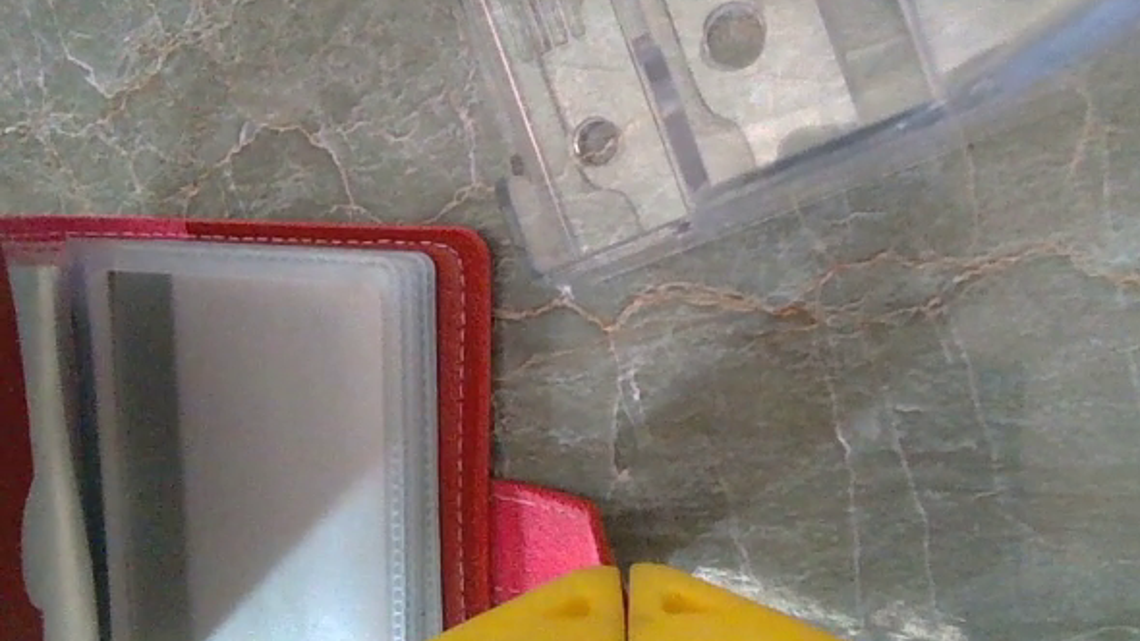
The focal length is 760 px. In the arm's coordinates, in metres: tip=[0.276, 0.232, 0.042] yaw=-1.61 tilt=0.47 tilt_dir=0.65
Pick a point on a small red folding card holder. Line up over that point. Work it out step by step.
Small red folding card holder: at (466, 402)
Where the gripper would land: (678, 526)
Offset right in the picture ≈ -0.033 m
Offset up in the picture ≈ 0.019 m
Picture right, in the arm's axes = (cos(yaw), sin(yaw)) = (cos(-1.61), sin(-1.61)) = (-0.039, -0.999)
Picture up, in the arm's axes = (-sin(yaw), cos(yaw)) = (0.999, -0.039)
Move = offset right · picture right + offset up · picture up = -0.033 · (-0.039, -0.999) + 0.019 · (0.999, -0.039) = (0.020, 0.032) m
Goal = tip + move = (0.276, 0.232) + (0.020, 0.032) = (0.296, 0.264) m
Distance to move = √(0.020² + 0.032²) = 0.038 m
Lined up before moving (within 0.02 m)? 0.038 ≥ 0.02, so no
